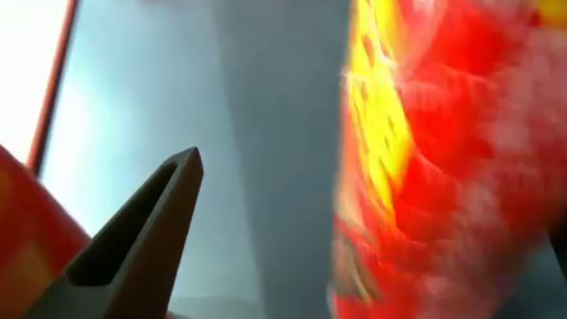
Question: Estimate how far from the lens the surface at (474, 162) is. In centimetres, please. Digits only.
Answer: 7.1

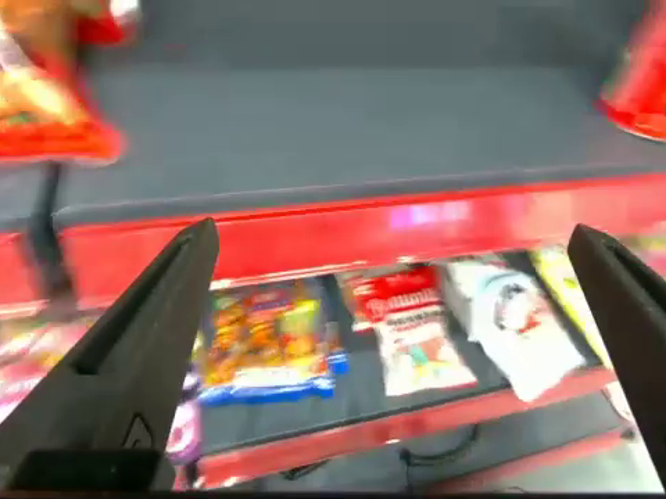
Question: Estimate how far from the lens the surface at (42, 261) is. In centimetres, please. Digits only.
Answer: 19.9

